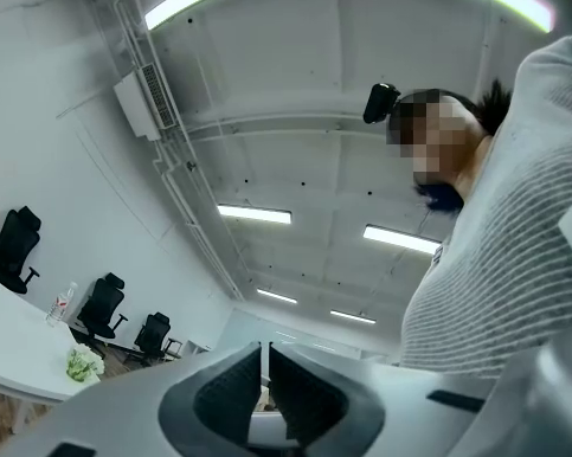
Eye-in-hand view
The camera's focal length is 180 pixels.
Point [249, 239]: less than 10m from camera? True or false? True.
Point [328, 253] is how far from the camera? About 3.92m.
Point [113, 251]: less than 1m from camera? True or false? False.
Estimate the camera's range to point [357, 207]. About 2.91m.
